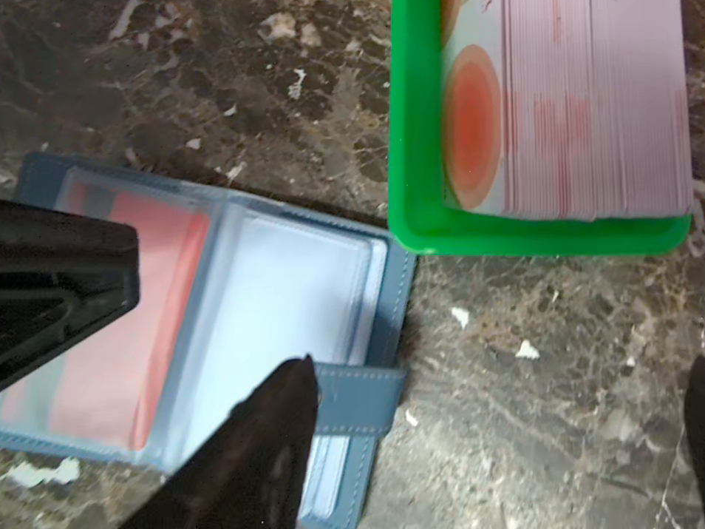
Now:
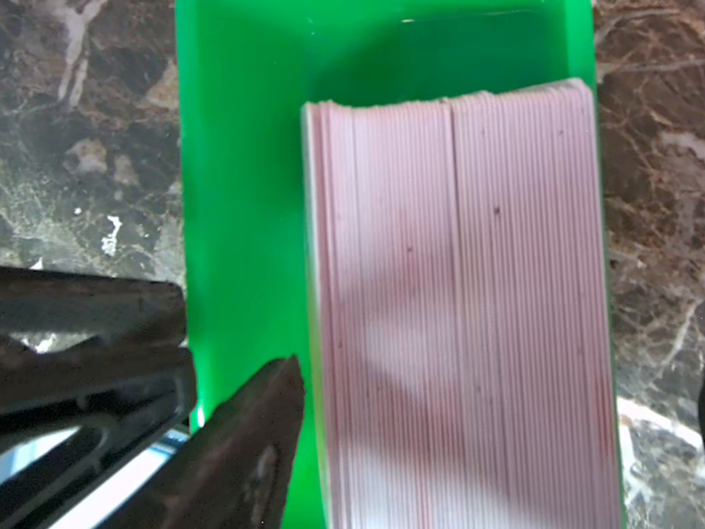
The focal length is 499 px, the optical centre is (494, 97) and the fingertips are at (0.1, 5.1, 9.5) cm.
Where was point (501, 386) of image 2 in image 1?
[615, 101]
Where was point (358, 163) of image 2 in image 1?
out of view
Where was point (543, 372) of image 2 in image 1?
[643, 92]
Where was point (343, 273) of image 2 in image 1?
[516, 32]
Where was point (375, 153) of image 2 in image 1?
out of view
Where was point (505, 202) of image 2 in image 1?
out of view
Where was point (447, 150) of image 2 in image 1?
out of view
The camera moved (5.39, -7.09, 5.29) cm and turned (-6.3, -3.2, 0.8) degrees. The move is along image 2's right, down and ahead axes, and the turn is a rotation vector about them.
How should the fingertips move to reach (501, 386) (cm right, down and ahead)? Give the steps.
Match in image 1: (615, 101)
Lens distortion: small
Without the rotation = (615, 101) rotated by (6.3, 3.2, -0.8) degrees = (645, 44)
Disparity in y = 44 − 386 = -342 px
Pixels from centre = 44 − 97 = -53 px
Depth = (focal length × move down − pixels from centre × move ahead) ÷ disparity = (499 × (-7.09) − (-53) × 5.29) ÷ (-342) = (-3537.91 − (-280.37)) ÷ (-342) = -3257.54 ÷ (-342) = 9.5 cm
Right of the camera ≈ 0.1 cm
Down from the camera ≈ 5.1 cm
Offset = (right, down, depth) − fingertips = (0.1, 5.1, 9.5) − (0.1, 5.1, 9.5) = (0.0, 0.0, 0.0) cm
Is that point where the fingertips would close? yes
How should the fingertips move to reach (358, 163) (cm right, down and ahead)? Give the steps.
Match in image 1: out of view, so can't triangulate
Estimated depth ≈ 10.2 cm
Right of the camera = (x − centre x) × depth ÷ focal length = (358 − 494) × 10.2 ÷ 499 = -2.8 cm
Down from the camera = (y − centre y) × depth ÷ focal length = (163 − 97) × 10.2 ÷ 499 = 1.3 cm
Offset = (right, down, depth) − fingertips = (-2.8, 1.3, 10.2) − (0.1, 5.1, 9.5) = (-2.9, -3.8, 0.7) cm
Is that point where the fingertips would close? no
